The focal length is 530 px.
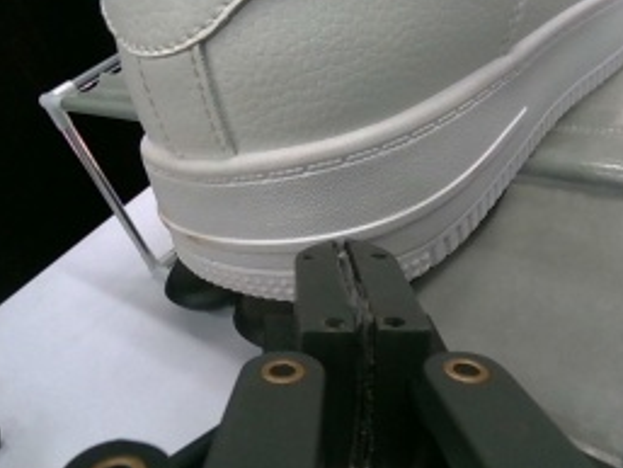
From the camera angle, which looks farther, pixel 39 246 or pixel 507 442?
pixel 39 246

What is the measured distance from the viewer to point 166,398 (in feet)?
1.257

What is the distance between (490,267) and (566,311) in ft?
0.205

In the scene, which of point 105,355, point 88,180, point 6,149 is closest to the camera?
point 105,355

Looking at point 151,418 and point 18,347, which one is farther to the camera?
point 18,347

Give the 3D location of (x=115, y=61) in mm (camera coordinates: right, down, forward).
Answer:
(-159, -139, 425)

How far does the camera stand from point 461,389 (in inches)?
2.66

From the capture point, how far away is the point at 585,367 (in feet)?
0.998

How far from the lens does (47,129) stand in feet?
4.031

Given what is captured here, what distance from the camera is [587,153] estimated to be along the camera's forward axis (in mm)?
163

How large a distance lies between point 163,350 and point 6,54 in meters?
1.011

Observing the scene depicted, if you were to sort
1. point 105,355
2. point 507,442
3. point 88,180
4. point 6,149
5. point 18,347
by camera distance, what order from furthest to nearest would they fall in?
point 88,180 > point 6,149 > point 18,347 > point 105,355 > point 507,442

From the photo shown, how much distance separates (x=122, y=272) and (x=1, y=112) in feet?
2.794

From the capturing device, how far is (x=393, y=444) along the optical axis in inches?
3.20

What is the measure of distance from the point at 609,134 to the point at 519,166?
0.028 m

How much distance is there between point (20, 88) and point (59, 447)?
103.5 cm

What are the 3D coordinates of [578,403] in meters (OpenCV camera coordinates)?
(0.146, 0.093, 0.288)

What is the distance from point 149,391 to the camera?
394 mm

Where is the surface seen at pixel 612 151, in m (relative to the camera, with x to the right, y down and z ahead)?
(0.089, -0.024, 0.160)

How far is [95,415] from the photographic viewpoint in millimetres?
392

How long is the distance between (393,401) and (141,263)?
48.6cm

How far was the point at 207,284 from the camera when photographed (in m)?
0.415

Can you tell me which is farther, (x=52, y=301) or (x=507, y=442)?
(x=52, y=301)
